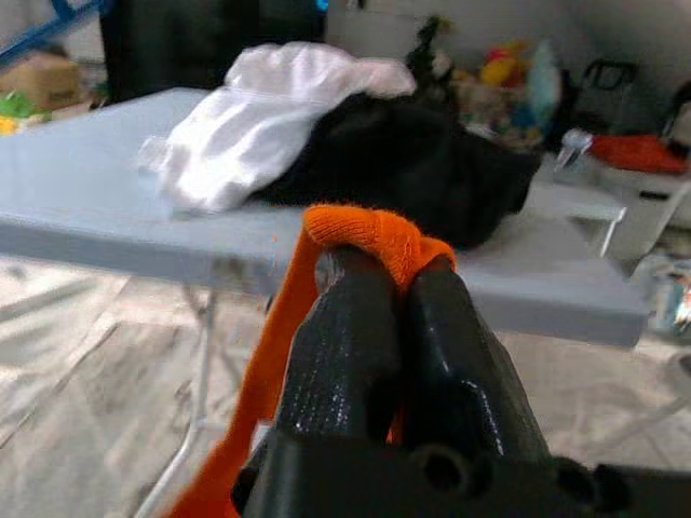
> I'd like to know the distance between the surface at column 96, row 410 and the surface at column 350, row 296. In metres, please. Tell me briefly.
Around 1.24 m.
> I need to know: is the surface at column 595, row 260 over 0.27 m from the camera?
Yes
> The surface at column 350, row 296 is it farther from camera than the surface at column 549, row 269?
No
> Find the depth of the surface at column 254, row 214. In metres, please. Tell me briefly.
Estimated at 0.44 m.
